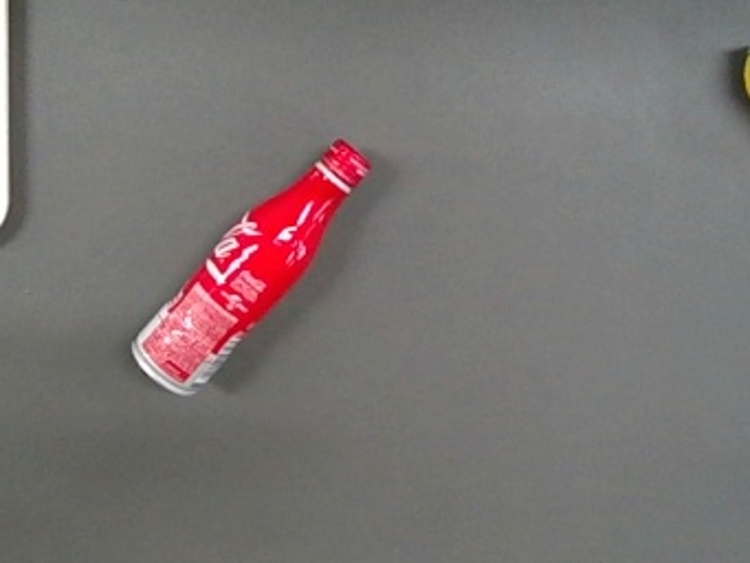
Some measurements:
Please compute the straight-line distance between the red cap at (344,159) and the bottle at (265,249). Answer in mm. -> 72
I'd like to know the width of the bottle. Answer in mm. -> 51
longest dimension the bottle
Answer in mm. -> 187
